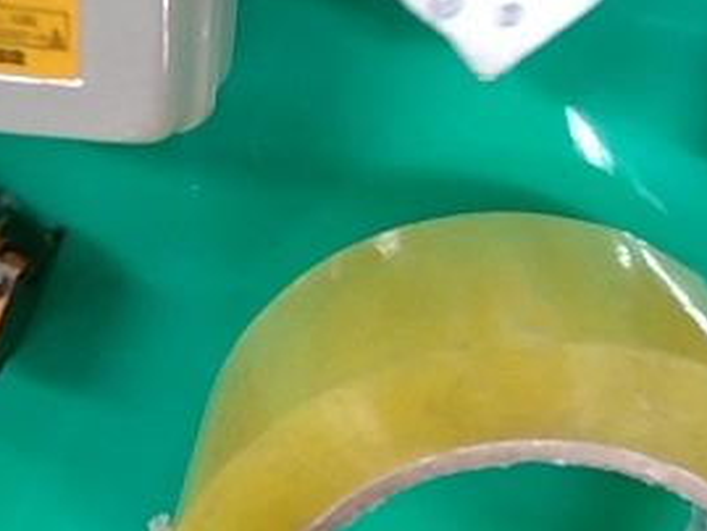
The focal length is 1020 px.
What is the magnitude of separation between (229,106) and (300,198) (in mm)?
23

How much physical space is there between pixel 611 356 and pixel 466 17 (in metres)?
0.057

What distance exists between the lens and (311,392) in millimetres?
126

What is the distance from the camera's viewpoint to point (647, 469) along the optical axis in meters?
0.126

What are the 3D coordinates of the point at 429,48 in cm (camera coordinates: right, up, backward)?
(1.4, 4.0, -18.7)

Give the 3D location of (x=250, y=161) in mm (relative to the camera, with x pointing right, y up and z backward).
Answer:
(-20, 20, -198)

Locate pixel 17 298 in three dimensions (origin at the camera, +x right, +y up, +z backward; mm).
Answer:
(-65, -6, -191)

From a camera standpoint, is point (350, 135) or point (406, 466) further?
point (350, 135)

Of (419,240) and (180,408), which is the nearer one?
(419,240)

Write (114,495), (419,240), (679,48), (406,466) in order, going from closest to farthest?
1. (406,466)
2. (419,240)
3. (679,48)
4. (114,495)

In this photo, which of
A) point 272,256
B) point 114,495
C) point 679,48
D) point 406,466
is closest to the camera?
point 406,466

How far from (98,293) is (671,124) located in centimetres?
11.7

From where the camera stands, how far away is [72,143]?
0.199 m

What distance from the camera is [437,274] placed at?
0.463 feet

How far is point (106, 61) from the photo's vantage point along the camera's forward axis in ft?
0.470

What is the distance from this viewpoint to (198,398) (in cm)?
21.8

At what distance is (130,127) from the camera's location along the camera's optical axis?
0.147 metres

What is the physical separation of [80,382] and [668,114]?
5.17 inches

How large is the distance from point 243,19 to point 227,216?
1.54 inches

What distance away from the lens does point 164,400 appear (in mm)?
219

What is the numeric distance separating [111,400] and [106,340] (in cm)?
1.5

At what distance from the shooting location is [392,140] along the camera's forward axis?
0.637 ft

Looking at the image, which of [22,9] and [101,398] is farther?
[101,398]
